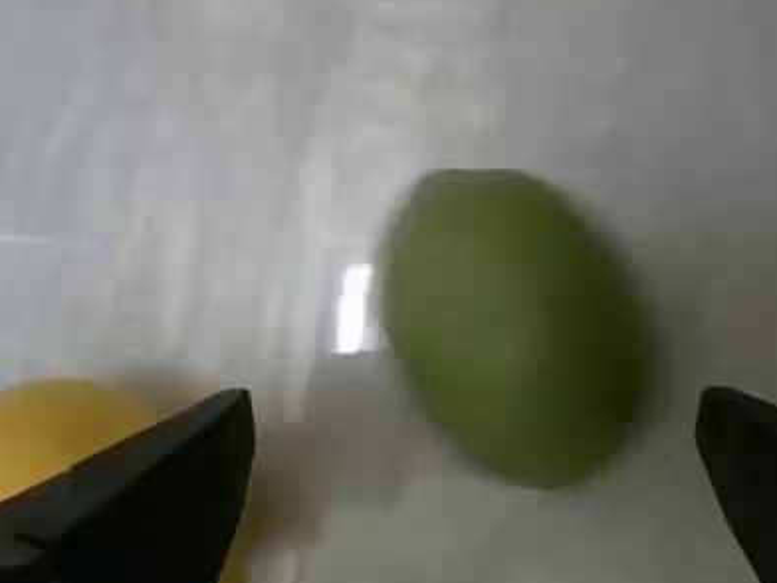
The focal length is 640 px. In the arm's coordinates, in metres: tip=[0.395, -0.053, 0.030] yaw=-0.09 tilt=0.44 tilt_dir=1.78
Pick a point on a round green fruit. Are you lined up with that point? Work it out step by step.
Round green fruit: pixel (514, 326)
Spot straight below the gripper: (477, 418)
Gap right in the picture ≈ 0.007 m
Gap up in the picture ≈ 0.017 m
Picture right, in the arm's axes = (cos(yaw), sin(yaw)) = (cos(-0.09), sin(-0.09)) = (0.996, -0.090)
Picture up, in the arm's axes = (-sin(yaw), cos(yaw)) = (0.090, 0.996)
Move = gap right · picture right + gap up · picture up = 0.007 · (0.996, -0.090) + 0.017 · (0.090, 0.996) = (0.009, 0.016) m
New position = tip + move = (0.395, -0.053) + (0.009, 0.016) = (0.404, -0.037) m
Distance to move = √(0.009² + 0.016²) = 0.018 m
Lined up (within 0.02 m)? 0.018 < 0.02, so yes
